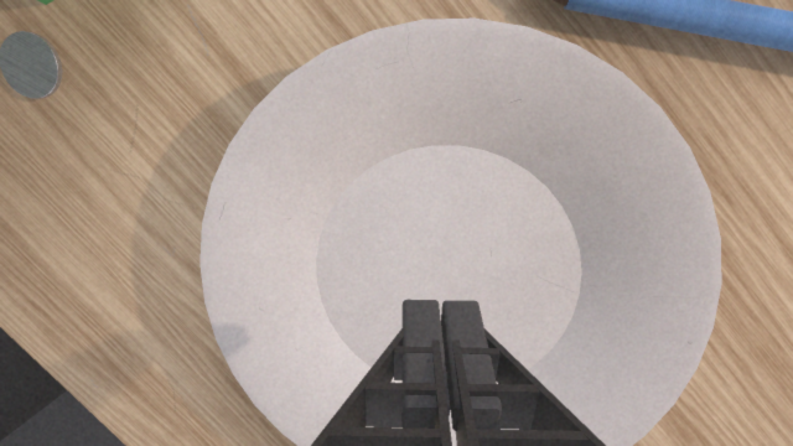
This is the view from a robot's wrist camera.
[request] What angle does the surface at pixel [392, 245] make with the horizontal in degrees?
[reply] 0
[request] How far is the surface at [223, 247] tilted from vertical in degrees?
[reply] 69
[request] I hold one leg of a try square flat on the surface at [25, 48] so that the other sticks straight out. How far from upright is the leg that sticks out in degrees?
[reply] 0
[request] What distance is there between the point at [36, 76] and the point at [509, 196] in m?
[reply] 0.155
